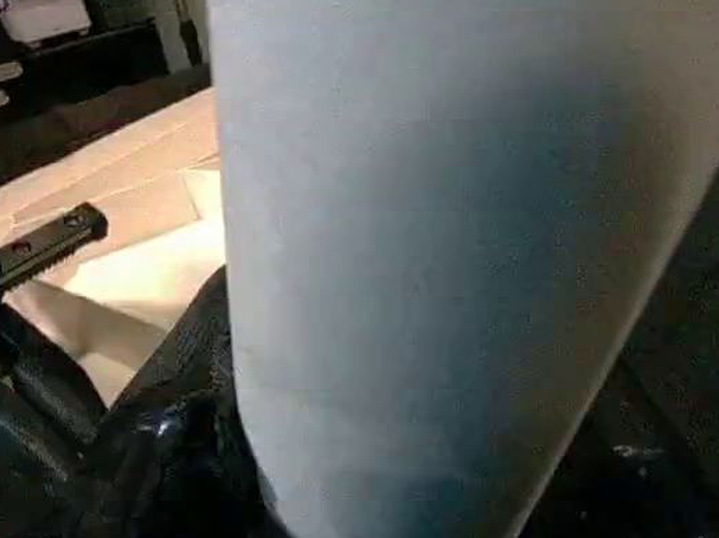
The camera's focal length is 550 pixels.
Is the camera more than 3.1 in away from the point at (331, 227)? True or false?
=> false
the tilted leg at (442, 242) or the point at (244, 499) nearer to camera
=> the tilted leg at (442, 242)
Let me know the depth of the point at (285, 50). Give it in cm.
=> about 4.5 cm
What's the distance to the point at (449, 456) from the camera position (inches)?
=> about 2.4 in
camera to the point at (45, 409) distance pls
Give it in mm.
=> about 186 mm
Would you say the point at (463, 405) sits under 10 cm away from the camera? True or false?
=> true
